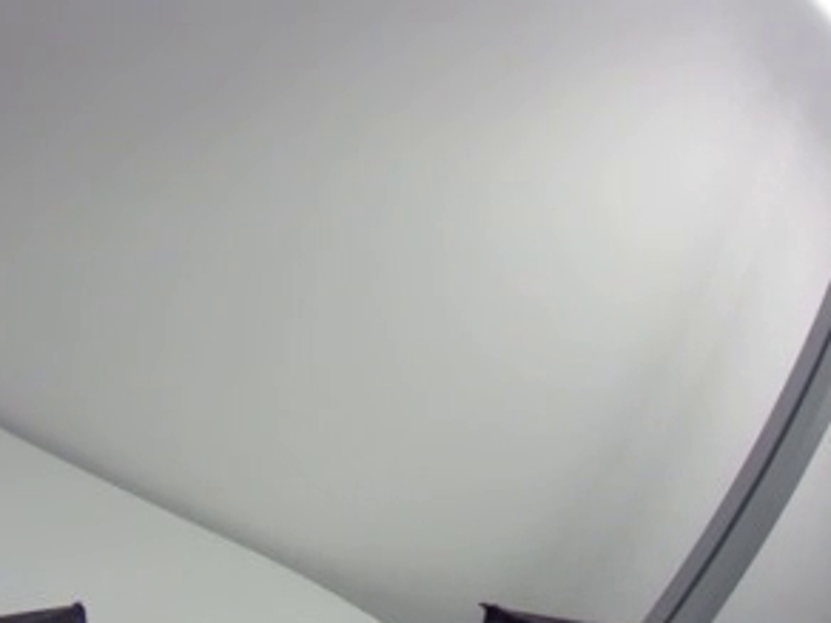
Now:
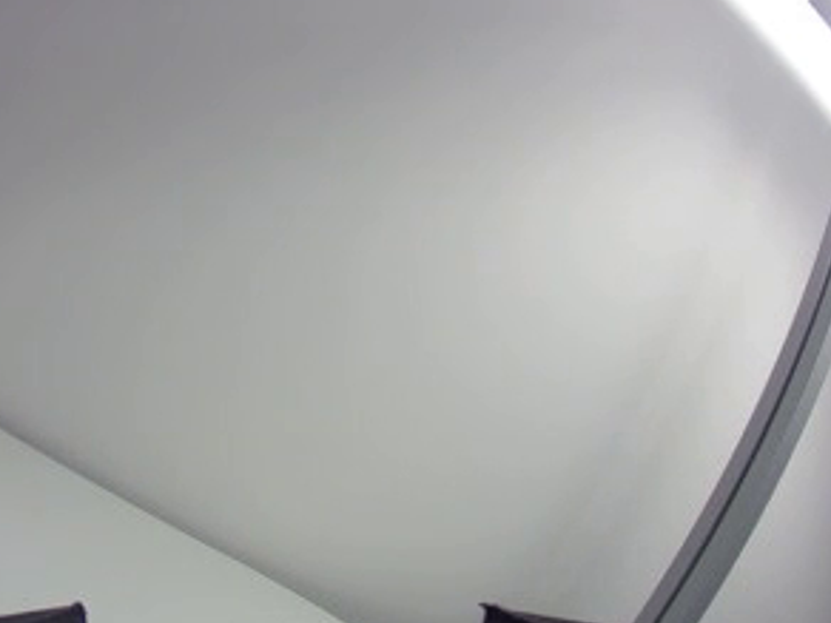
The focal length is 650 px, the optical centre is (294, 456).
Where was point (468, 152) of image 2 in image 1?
[473, 118]
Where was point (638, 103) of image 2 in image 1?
[659, 58]
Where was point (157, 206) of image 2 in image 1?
[144, 194]
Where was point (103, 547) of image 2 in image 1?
[103, 557]
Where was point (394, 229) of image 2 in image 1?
[396, 205]
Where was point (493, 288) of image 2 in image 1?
[505, 264]
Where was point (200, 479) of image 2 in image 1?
[205, 472]
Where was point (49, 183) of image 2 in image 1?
[31, 178]
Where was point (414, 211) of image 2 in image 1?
[416, 185]
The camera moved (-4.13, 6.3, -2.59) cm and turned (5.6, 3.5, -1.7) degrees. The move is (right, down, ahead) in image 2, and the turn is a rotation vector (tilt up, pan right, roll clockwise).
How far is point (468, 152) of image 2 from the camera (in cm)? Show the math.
Match in image 1: (473, 118)
Lens distortion: too large to triangulate
Depth ~ 73.4 cm
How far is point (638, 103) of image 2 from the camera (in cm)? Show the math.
Match in image 1: (659, 58)
Lens distortion: too large to triangulate
Depth ~ 73.0 cm
